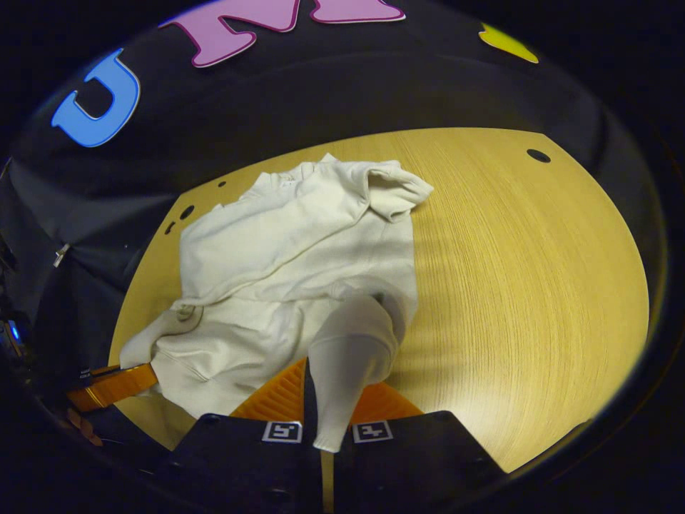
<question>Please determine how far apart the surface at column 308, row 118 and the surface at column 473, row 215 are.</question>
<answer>Somewhere around 376 millimeters.</answer>
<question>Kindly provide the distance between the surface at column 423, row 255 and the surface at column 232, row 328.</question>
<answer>approx 249 millimeters</answer>
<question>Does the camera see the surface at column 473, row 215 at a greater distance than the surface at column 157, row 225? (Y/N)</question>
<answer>N</answer>
